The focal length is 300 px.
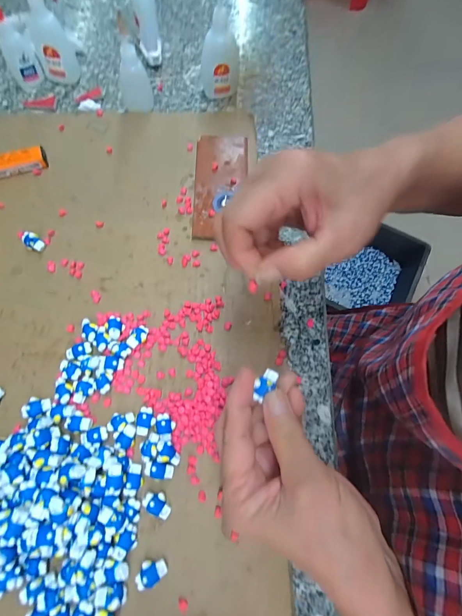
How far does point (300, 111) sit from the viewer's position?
1.328 feet

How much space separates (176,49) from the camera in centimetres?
44.2

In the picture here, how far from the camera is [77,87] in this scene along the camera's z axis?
0.41m

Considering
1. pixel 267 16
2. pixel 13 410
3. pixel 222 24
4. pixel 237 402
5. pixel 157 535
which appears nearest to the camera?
pixel 237 402

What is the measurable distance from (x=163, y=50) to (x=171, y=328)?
39.9 centimetres

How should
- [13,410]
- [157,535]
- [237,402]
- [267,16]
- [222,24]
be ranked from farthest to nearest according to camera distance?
[267,16], [222,24], [13,410], [157,535], [237,402]

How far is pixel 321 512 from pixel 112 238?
11.64 inches

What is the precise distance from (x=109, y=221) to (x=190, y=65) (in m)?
0.26

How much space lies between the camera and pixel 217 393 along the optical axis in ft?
0.83

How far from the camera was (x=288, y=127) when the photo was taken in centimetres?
39.3

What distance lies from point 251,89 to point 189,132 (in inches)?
4.41

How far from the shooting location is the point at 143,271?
0.30m

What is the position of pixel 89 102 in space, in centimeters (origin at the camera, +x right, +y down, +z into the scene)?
(-17.2, -24.5, 38.2)

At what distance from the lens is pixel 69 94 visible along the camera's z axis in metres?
0.40

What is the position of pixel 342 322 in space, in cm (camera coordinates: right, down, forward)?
(15.0, 2.2, 41.5)

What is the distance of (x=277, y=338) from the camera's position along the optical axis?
28.2 cm

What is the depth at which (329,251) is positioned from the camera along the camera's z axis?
18.8cm

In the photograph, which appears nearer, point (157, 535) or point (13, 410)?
point (157, 535)

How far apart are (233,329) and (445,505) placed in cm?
18.9

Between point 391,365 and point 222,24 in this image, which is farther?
point 222,24

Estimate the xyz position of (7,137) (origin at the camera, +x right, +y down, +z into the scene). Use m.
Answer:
(-0.263, -0.198, 0.365)

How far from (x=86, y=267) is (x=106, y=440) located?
167 mm

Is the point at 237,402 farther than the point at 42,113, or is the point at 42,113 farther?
the point at 42,113
